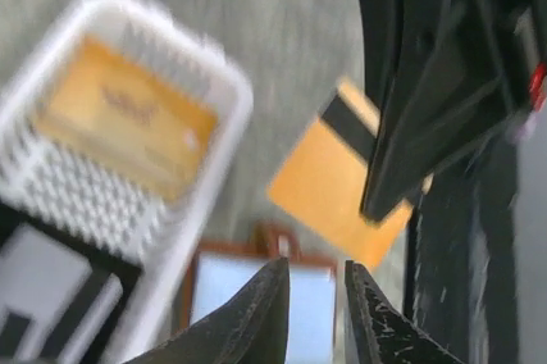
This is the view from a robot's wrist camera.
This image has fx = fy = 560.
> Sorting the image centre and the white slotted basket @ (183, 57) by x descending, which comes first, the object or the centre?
the centre
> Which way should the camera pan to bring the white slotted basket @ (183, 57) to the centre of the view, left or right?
left
